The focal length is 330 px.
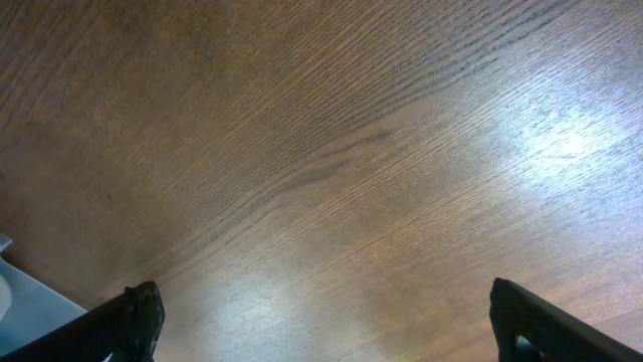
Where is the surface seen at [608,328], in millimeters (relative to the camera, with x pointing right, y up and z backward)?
(279, -143, -311)

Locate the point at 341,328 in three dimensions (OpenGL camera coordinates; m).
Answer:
(0.023, -0.152, -0.332)

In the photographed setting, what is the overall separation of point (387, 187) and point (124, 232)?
0.23 metres

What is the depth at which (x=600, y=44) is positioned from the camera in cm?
18.7

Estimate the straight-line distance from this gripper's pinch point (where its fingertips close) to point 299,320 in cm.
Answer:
25.9

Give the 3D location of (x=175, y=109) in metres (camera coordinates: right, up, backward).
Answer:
(-0.098, 0.048, -0.223)

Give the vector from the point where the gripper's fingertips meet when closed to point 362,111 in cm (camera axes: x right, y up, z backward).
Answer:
(2.9, 8.0, -12.1)

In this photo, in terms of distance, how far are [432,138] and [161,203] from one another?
21.6 cm

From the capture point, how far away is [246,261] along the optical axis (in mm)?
292

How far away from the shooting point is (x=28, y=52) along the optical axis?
209 millimetres

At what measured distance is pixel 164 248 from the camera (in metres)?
0.29

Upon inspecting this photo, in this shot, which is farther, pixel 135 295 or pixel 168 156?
pixel 168 156

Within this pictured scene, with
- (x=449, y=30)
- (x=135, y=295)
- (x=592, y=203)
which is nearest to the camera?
(x=135, y=295)

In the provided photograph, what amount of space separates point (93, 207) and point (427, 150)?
0.892ft

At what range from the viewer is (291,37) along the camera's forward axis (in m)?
0.20

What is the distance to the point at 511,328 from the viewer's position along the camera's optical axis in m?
0.08

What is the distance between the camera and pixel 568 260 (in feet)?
0.89

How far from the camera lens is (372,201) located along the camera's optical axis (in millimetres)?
251

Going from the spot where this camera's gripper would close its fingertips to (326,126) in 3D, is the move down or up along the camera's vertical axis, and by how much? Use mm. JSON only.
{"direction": "up", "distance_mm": 71}

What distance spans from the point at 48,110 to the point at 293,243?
8.09 inches

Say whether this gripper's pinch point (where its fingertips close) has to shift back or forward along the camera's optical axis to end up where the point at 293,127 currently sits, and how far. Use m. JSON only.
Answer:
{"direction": "forward", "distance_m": 0.130}

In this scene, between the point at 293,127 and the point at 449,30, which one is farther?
the point at 293,127

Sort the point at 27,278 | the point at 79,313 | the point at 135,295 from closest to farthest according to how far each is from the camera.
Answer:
the point at 135,295 → the point at 27,278 → the point at 79,313

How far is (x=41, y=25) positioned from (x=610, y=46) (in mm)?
341

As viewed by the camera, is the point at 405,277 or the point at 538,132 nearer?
the point at 538,132

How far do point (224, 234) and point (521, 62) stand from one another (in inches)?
9.78

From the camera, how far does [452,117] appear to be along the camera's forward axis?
214 mm
